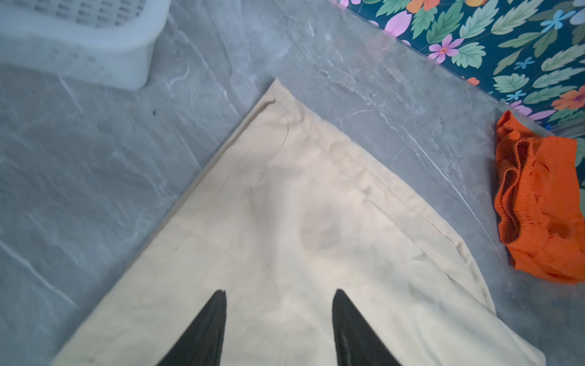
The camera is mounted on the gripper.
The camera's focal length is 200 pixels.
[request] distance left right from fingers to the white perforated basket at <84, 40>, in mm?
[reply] 109 mm to the left
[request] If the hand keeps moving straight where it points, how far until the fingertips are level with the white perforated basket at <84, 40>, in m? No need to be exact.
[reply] 0.08 m
